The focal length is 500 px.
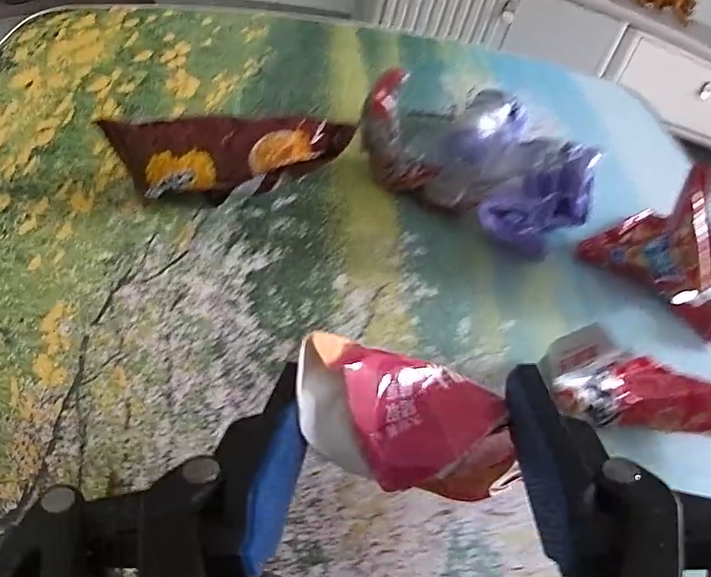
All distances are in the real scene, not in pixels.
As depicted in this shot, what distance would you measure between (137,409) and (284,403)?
8.8cm

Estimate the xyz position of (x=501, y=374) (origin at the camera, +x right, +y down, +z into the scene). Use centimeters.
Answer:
(6.0, 3.6, 19.9)

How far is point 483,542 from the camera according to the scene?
155 mm

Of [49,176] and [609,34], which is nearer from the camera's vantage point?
[49,176]

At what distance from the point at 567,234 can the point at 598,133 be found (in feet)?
0.457

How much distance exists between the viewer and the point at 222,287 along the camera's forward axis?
0.203 m

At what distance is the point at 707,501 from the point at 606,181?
284 millimetres

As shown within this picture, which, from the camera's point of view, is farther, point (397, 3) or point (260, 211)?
point (397, 3)

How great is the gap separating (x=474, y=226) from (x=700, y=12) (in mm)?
1580

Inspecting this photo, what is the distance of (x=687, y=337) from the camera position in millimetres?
227

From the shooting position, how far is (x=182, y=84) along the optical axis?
287 millimetres

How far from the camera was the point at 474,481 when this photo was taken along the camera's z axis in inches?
4.23

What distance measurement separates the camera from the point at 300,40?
0.344 meters

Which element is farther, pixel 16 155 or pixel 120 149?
pixel 16 155

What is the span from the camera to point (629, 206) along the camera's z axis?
0.289 meters

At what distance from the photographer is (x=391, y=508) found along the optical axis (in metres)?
0.159

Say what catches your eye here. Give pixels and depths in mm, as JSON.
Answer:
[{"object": "red-white wrapper", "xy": [648, 400], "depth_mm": 184}, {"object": "flower-print table", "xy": [12, 266], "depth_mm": 187}, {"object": "crumpled pink wrapper", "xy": [420, 429], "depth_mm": 104}, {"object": "brown snack bag", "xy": [232, 164], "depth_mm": 196}, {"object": "silver-red bag", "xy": [386, 146], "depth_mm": 241}, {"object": "red wrapper", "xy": [664, 257], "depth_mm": 220}]

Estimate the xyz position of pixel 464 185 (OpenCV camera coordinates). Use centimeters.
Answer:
(5.2, -4.9, 23.2)
